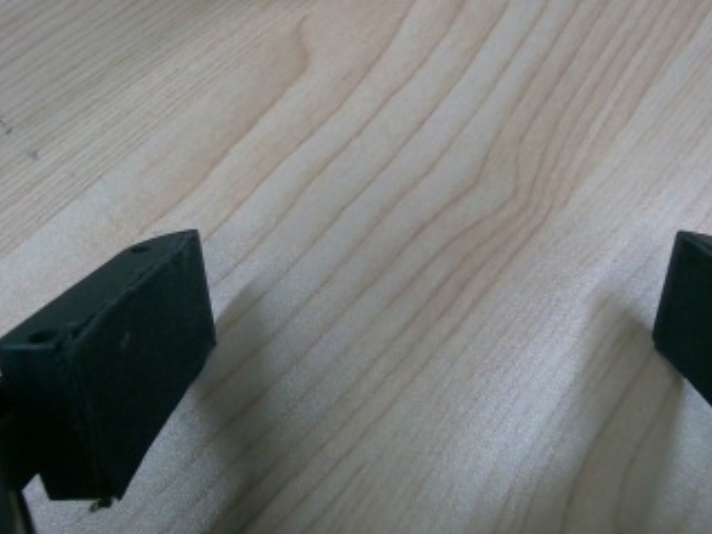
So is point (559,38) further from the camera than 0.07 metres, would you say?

Yes.

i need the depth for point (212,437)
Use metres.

0.094 metres.

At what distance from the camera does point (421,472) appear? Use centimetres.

8.8 centimetres.

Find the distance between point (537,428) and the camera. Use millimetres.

89 millimetres.

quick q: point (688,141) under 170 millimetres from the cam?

Yes.

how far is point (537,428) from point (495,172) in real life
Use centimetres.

5.7 centimetres.

